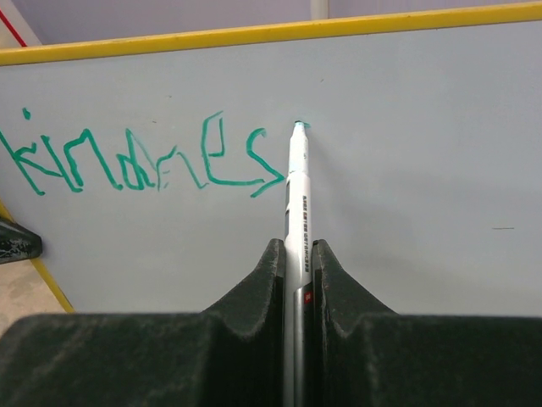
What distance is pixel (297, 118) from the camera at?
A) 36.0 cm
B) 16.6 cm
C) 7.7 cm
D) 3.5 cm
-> B
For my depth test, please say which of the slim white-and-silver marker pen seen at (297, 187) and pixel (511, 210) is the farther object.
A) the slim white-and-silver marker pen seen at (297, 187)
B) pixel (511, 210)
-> B
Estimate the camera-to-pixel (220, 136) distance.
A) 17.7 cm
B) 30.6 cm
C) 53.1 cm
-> A
